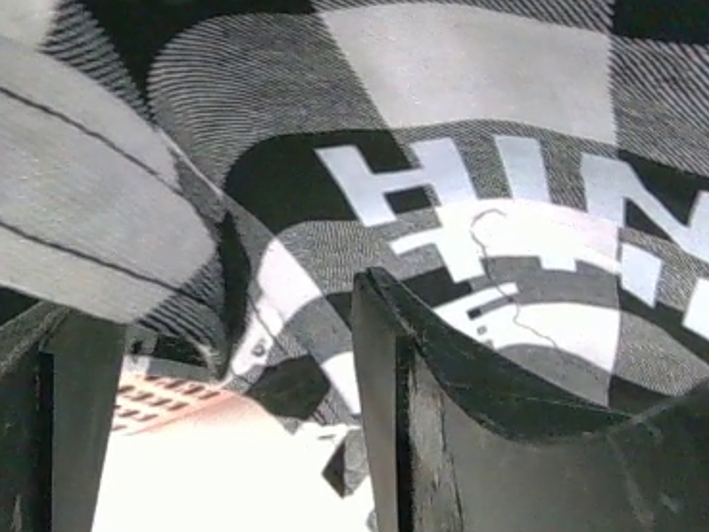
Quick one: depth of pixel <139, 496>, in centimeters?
49.3 cm.
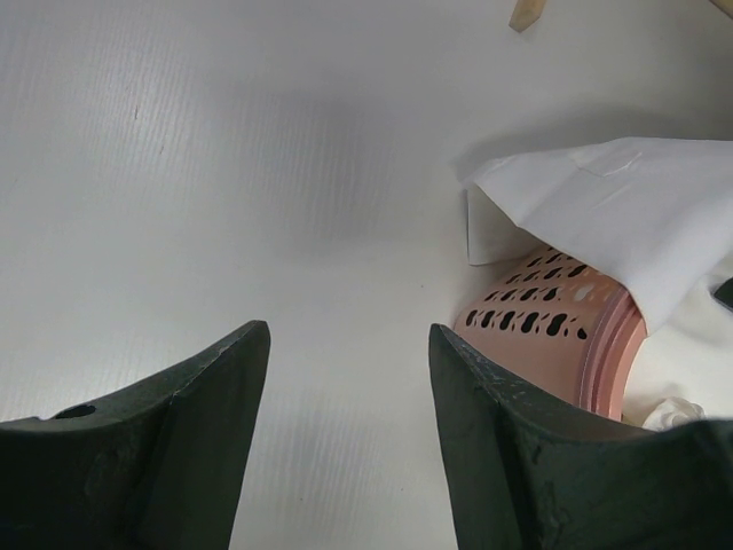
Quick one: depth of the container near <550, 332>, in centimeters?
21.9 cm.
